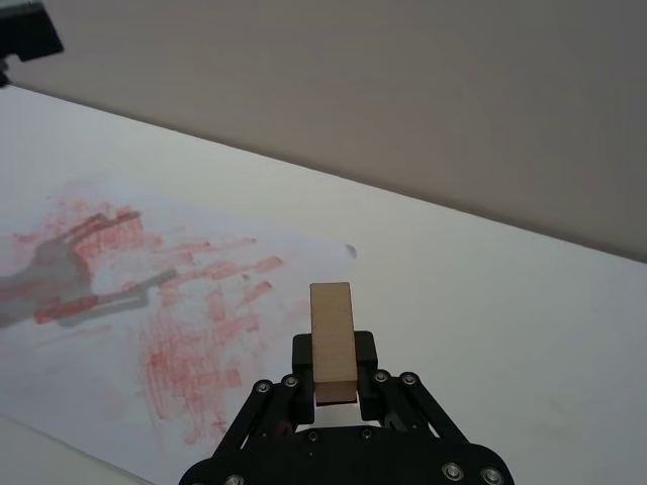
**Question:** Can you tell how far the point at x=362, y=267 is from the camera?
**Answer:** I'd say 31.4 centimeters.

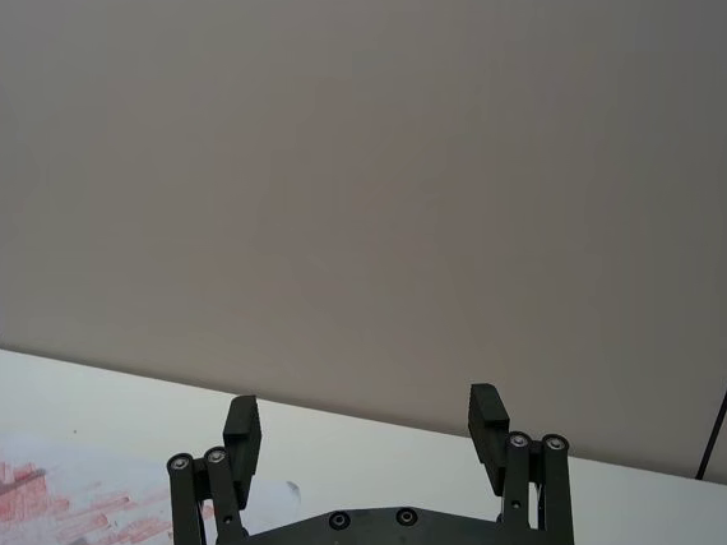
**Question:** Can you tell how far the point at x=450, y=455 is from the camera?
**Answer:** I'd say 39.5 centimeters.

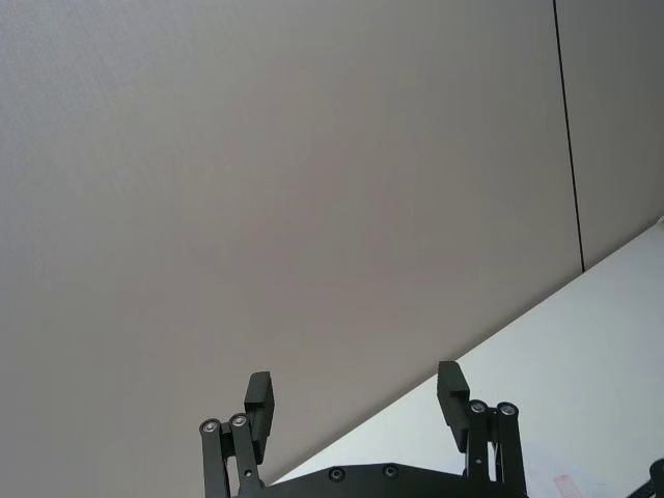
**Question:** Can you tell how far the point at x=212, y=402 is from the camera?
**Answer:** I'd say 31.8 centimeters.

